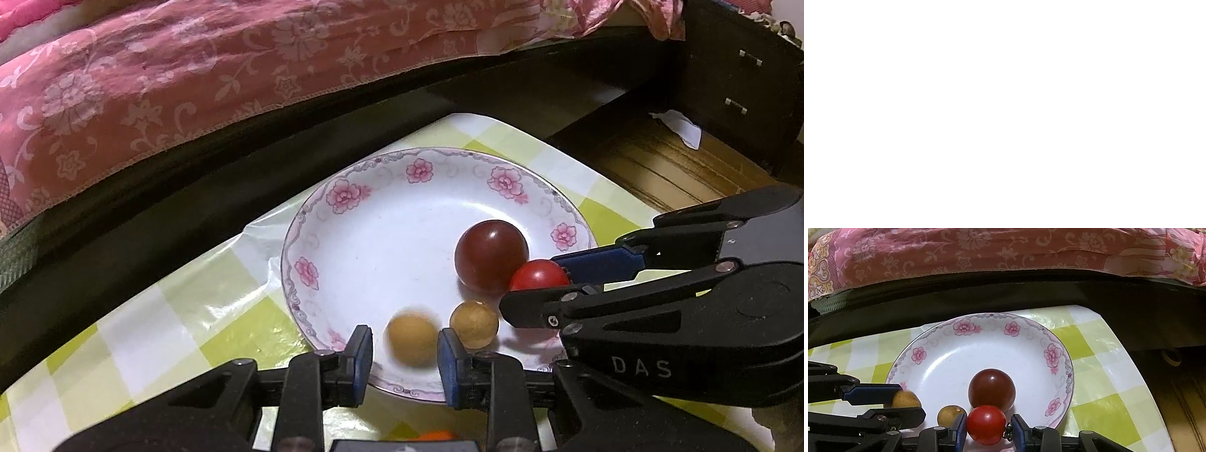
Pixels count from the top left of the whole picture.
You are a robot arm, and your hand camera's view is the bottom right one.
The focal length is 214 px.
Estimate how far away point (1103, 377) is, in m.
0.208
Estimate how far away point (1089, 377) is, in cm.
21.1
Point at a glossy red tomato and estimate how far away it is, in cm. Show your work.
Pixel: (986, 424)
Endpoints: (980, 444), (991, 405)
Span in pixels = sqrt((991 - 980)**2 + (444 - 405)**2) = 41 px
Actual span ~ 2.7 cm
Depth = focal length * actual span / span in pixels = 214 * 2.7 / 41 = 14.1 cm
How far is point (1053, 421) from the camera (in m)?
0.153
